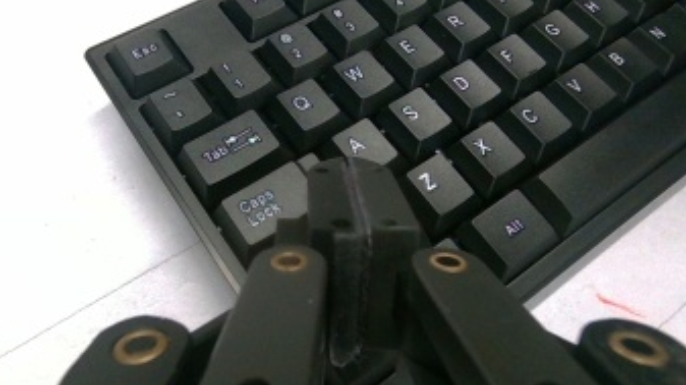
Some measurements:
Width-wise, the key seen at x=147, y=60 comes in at 0.7 inches.
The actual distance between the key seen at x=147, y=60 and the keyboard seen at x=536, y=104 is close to 4.3 inches.
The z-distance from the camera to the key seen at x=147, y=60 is 4.8 inches.
